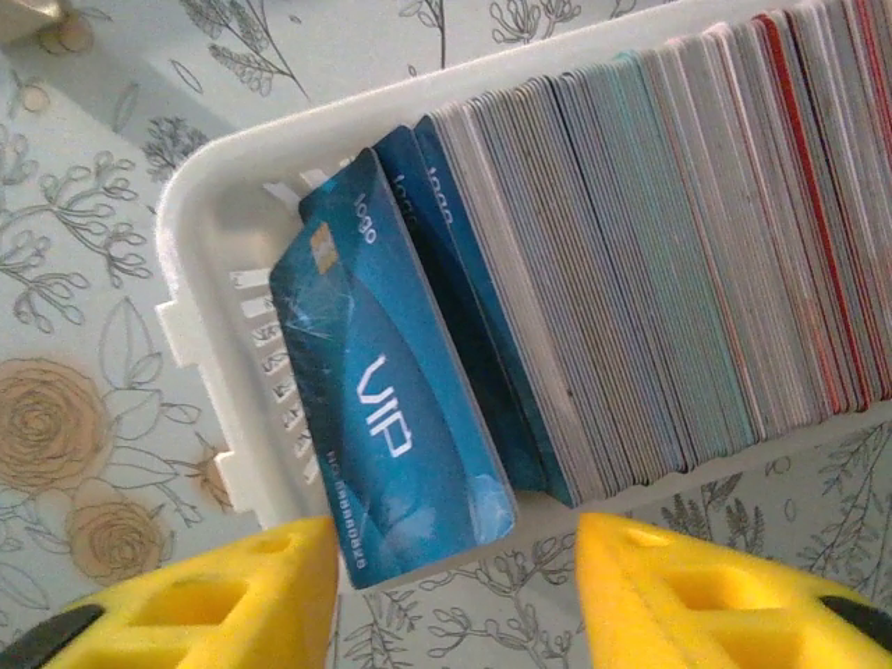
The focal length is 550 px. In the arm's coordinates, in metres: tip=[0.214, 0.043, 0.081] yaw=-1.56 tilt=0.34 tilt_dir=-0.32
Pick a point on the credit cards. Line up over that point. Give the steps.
Credit cards: at (669, 251)
Where the gripper would land: (425, 425)
Gap right in the image ≈ 0.046 m
Gap up in the image ≈ 0.050 m
Image right, in the arm's axes = (cos(yaw), sin(yaw)) = (cos(-1.56), sin(-1.56)) = (0.011, -1.000)
Image up, in the arm's axes = (-sin(yaw), cos(yaw)) = (1.000, 0.011)
Move = gap right × image right + gap up × image up = 0.046 × (0.011, -1.000) + 0.050 × (1.000, 0.011) = (0.051, -0.045) m
New position = tip + move = (0.214, 0.043) + (0.051, -0.045) = (0.265, -0.002) m
Distance to move = √(0.051² + (-0.045)²) = 0.068 m
Lined up before moving (within 0.02 m)? 0.068 ≥ 0.02, so no
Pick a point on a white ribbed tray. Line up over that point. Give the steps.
White ribbed tray: at (209, 279)
Where the gripper would land: (425, 425)
Gap right in the image ≈ -0.048 m
Gap up in the image ≈ 0.046 m
Image right, in the arm's axes = (cos(yaw), sin(yaw)) = (cos(-1.56), sin(-1.56)) = (0.011, -1.000)
Image up, in the arm's axes = (-sin(yaw), cos(yaw)) = (1.000, 0.011)
Move = gap right × image right + gap up × image up = -0.048 × (0.011, -1.000) + 0.046 × (1.000, 0.011) = (0.045, 0.049) m
New position = tip + move = (0.214, 0.043) + (0.045, 0.049) = (0.259, 0.092) m
Distance to move = √(0.045² + 0.049²) = 0.067 m
Lined up before moving (within 0.02 m)? 0.067 ≥ 0.02, so no
